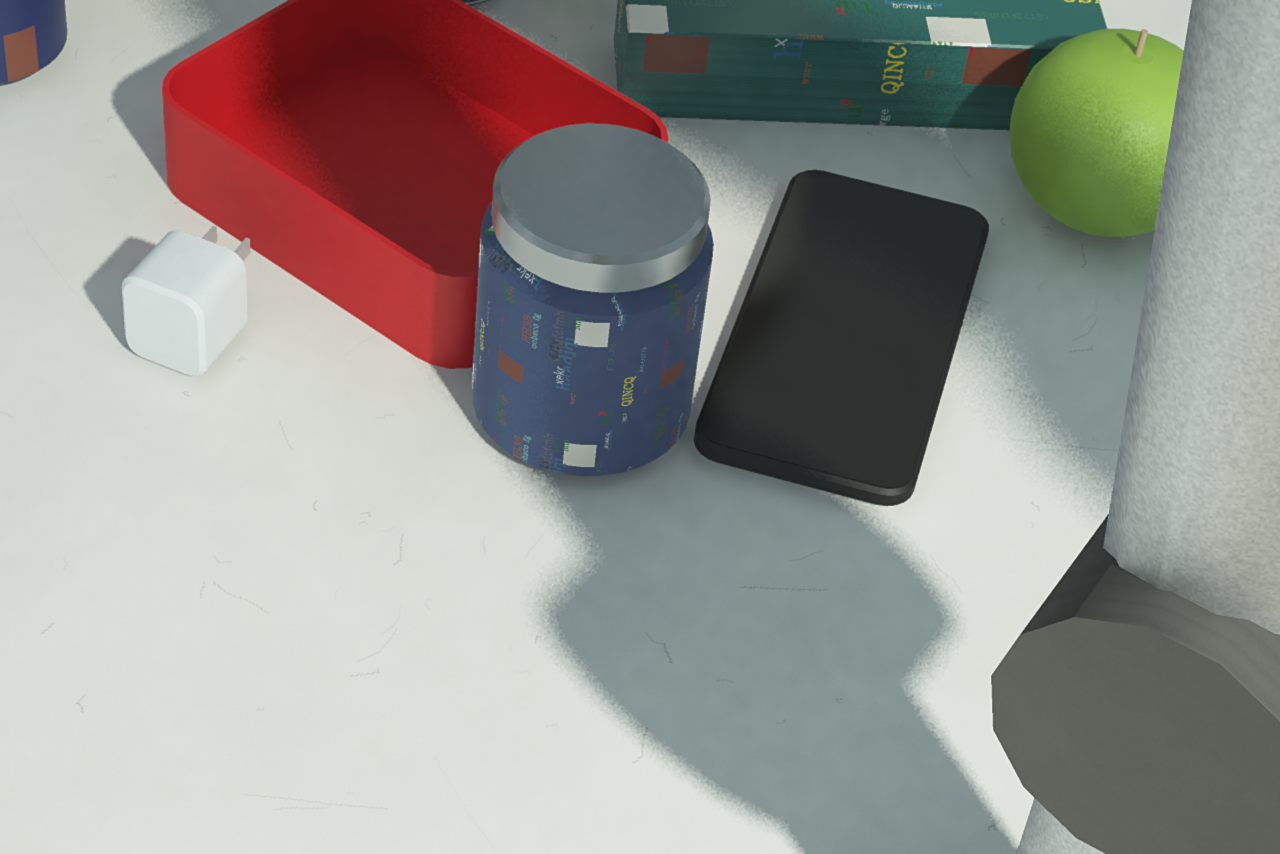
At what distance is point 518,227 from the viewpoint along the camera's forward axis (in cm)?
77.1

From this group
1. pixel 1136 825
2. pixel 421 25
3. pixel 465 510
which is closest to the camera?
pixel 1136 825

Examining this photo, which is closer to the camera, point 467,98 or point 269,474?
point 269,474

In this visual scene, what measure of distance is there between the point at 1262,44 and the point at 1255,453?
89 mm

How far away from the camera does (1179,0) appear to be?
105.5 cm

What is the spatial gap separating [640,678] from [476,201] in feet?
0.730

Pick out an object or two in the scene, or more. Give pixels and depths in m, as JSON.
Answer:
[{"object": "tray", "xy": [373, 148], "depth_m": 0.936}, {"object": "phone", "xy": [845, 338], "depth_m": 0.878}]

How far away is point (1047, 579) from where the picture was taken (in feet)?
2.683

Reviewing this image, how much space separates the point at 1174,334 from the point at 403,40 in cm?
53.1

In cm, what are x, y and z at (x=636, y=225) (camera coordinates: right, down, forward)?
(-0.1, -6.1, 77.5)

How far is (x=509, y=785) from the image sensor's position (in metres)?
0.741

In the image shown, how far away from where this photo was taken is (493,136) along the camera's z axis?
947mm

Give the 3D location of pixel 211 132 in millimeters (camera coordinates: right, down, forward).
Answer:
(-146, -101, 874)

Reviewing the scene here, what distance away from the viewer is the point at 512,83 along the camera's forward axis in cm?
94.2

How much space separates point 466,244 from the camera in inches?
35.56

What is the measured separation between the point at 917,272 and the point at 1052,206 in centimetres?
5.7

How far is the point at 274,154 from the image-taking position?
3.048 ft

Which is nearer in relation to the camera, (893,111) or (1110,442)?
(1110,442)
